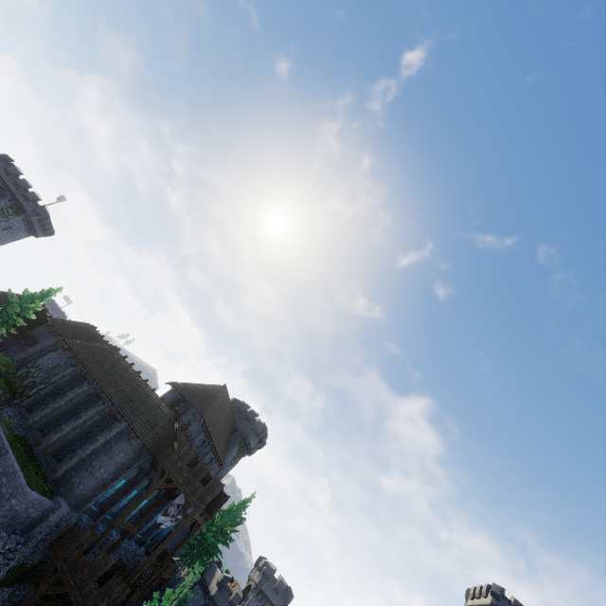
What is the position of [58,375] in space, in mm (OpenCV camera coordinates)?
(-23174, 6858, 28688)

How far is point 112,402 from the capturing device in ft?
87.8

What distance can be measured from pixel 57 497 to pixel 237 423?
101 ft

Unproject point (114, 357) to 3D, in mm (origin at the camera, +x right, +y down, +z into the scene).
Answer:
(-20086, 5789, 32219)

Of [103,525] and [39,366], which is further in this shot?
[39,366]

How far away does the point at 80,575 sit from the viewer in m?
20.3

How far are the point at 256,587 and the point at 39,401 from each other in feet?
160

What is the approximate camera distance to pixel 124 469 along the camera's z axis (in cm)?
2503

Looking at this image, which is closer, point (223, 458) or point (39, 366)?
point (39, 366)

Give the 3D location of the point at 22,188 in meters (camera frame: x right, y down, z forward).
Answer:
(-49.40, -20.08, 53.31)

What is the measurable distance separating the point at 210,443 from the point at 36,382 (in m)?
20.3

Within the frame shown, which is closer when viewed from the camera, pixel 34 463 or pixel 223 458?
pixel 34 463

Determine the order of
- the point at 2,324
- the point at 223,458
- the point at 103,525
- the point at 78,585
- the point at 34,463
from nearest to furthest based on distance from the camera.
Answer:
the point at 78,585
the point at 34,463
the point at 103,525
the point at 2,324
the point at 223,458

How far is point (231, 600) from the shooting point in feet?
160

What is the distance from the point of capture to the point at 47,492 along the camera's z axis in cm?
2097

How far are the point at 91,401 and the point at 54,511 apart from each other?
9.18m

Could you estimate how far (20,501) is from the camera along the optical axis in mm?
18016

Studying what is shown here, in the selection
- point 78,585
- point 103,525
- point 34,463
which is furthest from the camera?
point 103,525

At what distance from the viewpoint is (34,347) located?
34.8 m

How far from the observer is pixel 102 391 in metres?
27.7

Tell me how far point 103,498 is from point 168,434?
6.39m

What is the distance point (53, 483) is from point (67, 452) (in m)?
2.27

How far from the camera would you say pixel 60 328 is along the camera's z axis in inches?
1457
